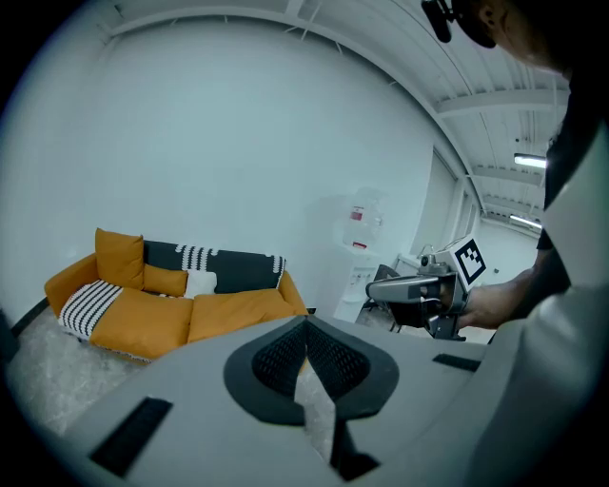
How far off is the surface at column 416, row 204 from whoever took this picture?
In this image, the depth of the surface at column 416, row 204 is roughly 149 centimeters.
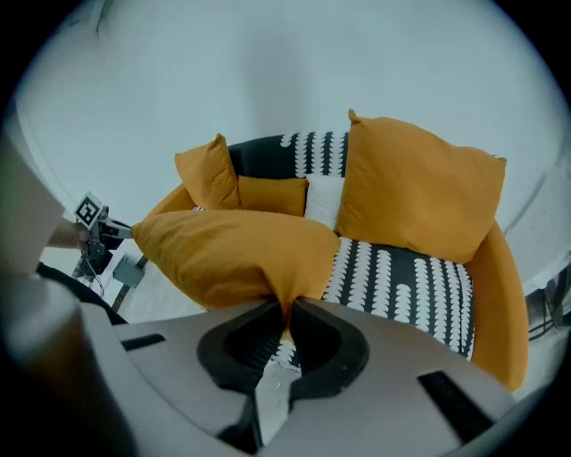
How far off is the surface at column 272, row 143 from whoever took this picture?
In this image, the depth of the surface at column 272, row 143 is roughly 51 centimeters.
